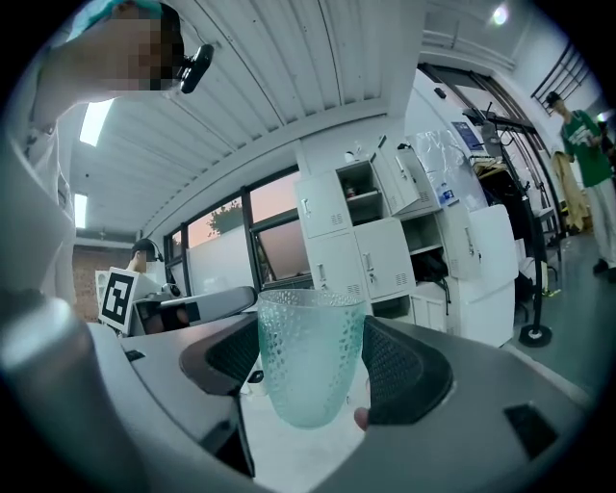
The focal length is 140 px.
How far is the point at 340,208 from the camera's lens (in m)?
0.89

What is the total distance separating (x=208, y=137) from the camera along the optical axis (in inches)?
50.44

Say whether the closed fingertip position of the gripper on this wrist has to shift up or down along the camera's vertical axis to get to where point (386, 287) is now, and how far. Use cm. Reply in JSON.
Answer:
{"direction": "down", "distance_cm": 18.9}

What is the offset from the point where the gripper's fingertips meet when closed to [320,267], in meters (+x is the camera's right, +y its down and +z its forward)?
(0.086, 0.080, 0.789)

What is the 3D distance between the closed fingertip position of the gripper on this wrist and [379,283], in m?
0.82

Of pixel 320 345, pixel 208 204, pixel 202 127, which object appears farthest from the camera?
pixel 208 204

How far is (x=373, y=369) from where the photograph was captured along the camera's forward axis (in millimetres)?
65

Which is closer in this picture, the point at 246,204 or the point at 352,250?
the point at 352,250

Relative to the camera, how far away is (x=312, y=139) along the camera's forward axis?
149.0 cm

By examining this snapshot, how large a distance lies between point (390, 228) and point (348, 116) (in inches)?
58.35

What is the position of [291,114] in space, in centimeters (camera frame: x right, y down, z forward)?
(-19.6, -151.2, 132.9)

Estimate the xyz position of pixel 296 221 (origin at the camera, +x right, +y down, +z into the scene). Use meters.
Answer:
(-0.139, -0.294, 1.771)

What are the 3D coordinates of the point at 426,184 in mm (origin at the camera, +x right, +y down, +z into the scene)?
(763, -396, 744)

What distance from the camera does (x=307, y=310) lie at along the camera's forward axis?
0.227ft

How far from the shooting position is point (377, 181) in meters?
0.85

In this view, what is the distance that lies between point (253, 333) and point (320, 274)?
2.726 feet

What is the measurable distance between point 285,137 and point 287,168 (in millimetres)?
431

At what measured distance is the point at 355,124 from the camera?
4.449 ft

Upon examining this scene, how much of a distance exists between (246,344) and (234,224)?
230.8cm

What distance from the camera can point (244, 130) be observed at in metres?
1.39

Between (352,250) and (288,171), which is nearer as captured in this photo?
(352,250)

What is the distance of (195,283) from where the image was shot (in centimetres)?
224.5

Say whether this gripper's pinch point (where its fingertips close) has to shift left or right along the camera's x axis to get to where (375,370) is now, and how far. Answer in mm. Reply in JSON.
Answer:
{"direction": "right", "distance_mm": 45}

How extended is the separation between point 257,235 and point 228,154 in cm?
120.5

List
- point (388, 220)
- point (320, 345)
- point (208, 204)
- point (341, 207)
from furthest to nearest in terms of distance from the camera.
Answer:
point (208, 204) → point (341, 207) → point (388, 220) → point (320, 345)

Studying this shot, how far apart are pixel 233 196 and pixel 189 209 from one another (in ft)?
3.11

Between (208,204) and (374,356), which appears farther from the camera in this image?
(208,204)
